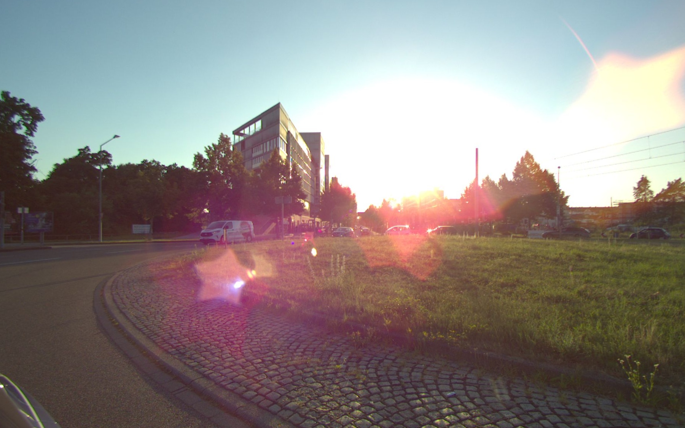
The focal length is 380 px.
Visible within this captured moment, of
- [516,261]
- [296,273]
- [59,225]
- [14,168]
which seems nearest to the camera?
[296,273]

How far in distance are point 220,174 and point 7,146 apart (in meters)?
21.9

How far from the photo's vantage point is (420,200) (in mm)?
57411

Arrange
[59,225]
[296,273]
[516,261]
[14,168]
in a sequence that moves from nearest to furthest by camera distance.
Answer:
[296,273]
[516,261]
[14,168]
[59,225]

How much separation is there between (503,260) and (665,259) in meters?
4.36

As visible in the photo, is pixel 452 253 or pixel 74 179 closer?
pixel 452 253

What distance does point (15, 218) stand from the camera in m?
41.4

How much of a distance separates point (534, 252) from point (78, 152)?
76.2 meters

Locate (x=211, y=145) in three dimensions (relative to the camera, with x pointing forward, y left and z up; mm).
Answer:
(50578, 17715, 8985)

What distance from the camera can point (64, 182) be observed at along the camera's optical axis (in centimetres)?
5602

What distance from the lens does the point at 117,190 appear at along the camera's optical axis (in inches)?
2869

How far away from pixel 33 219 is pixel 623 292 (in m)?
57.6

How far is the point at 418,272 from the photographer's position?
855 cm

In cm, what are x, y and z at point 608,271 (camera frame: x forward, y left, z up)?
(871, -596, -125)

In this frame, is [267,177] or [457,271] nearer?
[457,271]

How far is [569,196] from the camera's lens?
68.2m

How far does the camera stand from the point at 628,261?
10538 mm

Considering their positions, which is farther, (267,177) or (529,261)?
(267,177)

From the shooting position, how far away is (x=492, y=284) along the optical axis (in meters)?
7.25

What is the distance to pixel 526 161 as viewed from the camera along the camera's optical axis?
70.0 m

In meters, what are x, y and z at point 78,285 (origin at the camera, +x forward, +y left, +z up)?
(9.01, 6.43, -1.70)

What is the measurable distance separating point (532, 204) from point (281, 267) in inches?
2610

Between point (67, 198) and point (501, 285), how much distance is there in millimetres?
57059
